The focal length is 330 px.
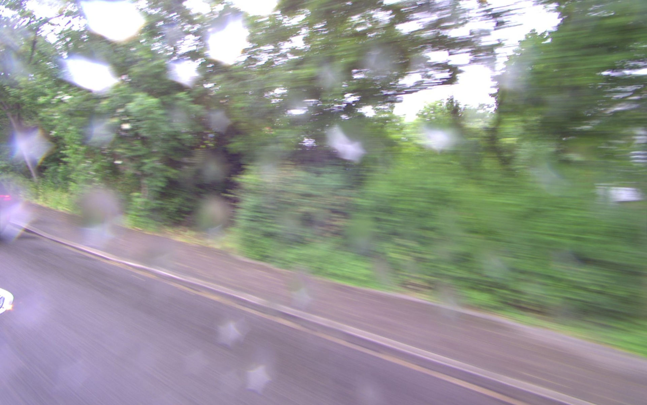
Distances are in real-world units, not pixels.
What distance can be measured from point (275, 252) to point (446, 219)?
3565 mm

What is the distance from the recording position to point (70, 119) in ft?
38.3

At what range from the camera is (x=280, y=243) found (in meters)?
7.16

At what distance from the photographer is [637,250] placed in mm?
4388

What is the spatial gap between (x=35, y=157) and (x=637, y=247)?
22.0 metres

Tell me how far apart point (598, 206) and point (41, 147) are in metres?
20.5

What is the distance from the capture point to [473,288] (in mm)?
5471

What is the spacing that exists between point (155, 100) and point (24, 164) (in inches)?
548

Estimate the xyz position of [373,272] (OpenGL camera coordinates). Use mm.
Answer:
(917, -1094, -6232)

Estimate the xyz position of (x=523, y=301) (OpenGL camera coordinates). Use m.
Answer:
(3.09, -1.35, -5.16)

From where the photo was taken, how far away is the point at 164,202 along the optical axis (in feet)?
37.1

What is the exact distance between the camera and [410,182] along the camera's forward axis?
6038 mm

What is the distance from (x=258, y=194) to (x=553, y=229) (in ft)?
18.1

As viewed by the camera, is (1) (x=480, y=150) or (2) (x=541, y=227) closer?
(2) (x=541, y=227)

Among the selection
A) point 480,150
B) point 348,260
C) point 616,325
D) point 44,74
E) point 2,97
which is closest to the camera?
point 616,325

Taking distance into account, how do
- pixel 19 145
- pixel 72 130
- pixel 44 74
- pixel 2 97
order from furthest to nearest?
pixel 19 145, pixel 2 97, pixel 44 74, pixel 72 130

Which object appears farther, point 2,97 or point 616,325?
point 2,97

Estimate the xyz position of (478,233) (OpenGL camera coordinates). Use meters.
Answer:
(2.47, -0.34, -5.34)

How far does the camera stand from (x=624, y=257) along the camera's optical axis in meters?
4.41

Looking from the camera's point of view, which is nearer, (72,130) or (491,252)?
(491,252)

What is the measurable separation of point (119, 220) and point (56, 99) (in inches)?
196

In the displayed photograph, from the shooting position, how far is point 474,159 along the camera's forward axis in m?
6.77

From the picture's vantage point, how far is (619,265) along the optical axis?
4.36m
